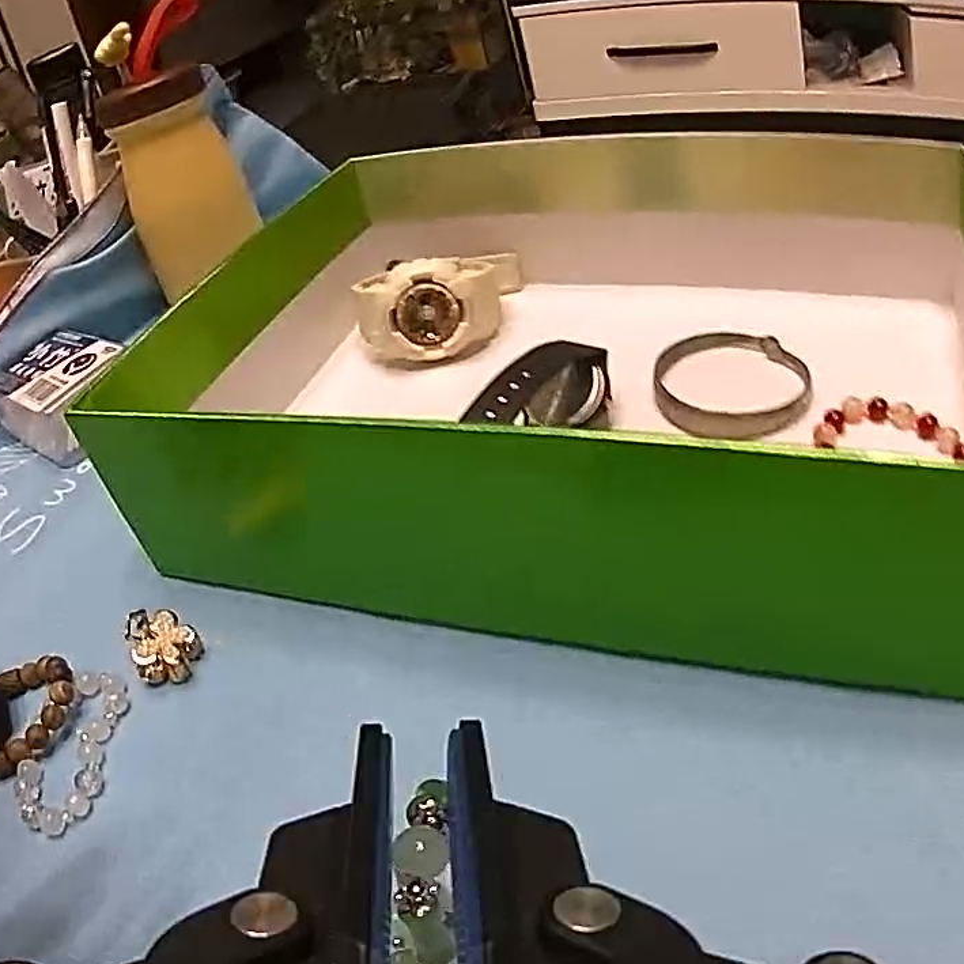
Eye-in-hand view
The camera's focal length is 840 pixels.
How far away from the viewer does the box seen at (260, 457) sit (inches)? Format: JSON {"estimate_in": 8.5}
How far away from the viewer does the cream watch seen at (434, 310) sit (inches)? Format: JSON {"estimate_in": 13.1}
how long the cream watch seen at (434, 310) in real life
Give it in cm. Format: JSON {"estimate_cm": 6.0}
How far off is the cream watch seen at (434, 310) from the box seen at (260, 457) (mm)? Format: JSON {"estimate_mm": 145}
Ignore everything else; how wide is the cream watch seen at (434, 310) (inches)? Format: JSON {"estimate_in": 1.6}
